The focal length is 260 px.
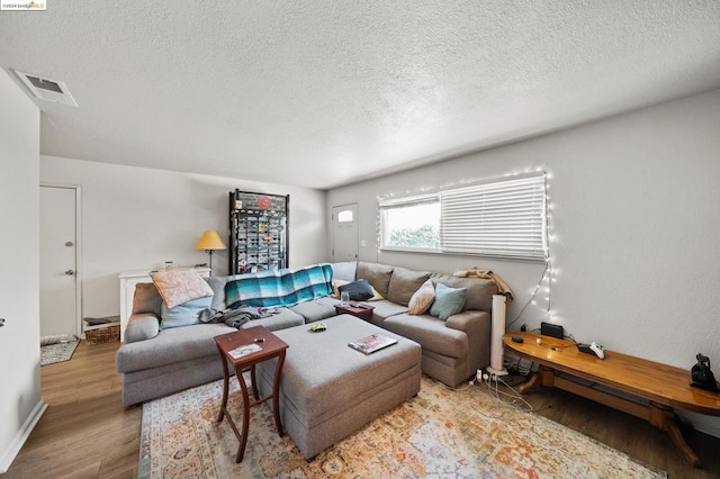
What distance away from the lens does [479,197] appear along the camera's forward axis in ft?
10.3

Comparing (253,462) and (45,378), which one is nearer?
(253,462)

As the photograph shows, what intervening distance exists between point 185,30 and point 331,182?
3.68m

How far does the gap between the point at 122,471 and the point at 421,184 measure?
394 centimetres

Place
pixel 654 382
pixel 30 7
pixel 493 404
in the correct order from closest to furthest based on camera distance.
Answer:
pixel 30 7
pixel 654 382
pixel 493 404

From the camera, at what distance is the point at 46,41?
1354mm

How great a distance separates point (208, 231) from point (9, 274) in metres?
2.80

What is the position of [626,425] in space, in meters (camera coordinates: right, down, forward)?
(1.99, 1.39, 1.91)

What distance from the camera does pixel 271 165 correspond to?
376cm

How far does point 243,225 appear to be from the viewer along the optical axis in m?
4.45

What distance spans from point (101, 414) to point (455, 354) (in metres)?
2.94

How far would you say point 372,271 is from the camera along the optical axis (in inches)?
163

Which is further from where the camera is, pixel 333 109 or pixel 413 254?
pixel 413 254

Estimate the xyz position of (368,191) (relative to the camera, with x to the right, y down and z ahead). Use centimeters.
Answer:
(16, -88, 470)

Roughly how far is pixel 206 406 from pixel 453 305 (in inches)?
97.6

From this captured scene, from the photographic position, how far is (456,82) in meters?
1.72

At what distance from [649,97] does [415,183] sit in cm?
239

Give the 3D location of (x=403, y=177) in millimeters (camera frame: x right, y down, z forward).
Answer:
(694, -1000, 4094)

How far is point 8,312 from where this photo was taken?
1.60 metres

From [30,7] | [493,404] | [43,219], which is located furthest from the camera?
[43,219]

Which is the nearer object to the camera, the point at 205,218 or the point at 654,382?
the point at 654,382

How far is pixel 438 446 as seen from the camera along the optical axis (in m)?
1.70

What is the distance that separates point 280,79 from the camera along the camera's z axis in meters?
1.70
